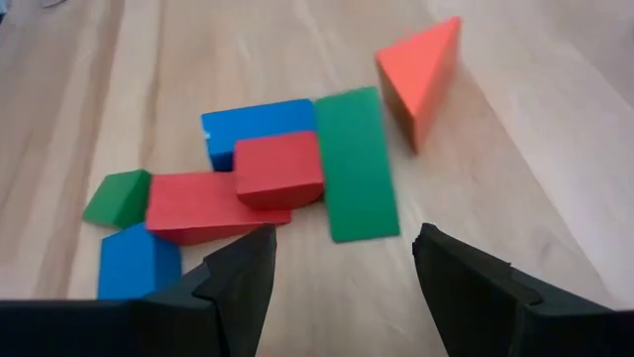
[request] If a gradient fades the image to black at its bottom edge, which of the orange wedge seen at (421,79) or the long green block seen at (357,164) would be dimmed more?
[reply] the long green block
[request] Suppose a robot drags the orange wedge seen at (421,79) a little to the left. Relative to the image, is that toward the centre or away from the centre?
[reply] toward the centre
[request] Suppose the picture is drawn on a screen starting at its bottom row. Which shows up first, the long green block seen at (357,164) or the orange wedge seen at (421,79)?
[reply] the long green block
